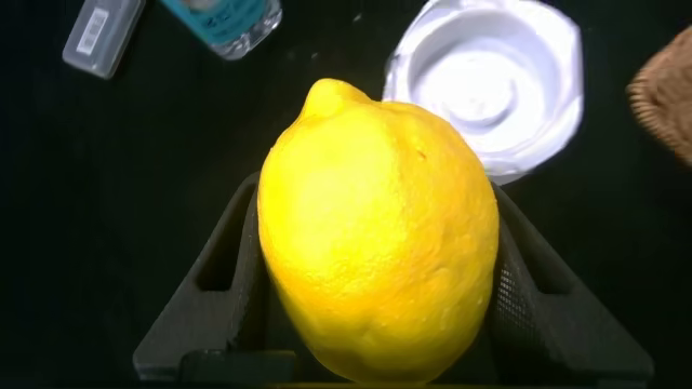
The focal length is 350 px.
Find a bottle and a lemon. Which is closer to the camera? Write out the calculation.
Bottle: pixel (231, 23), depth ≈ 20.8 cm
Lemon: pixel (378, 205), depth ≈ 7.6 cm
Compare the depths: 7.6 < 20.8
Closer: lemon
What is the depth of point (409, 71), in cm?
18.7
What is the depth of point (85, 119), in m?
0.259
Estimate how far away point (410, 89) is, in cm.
19.0
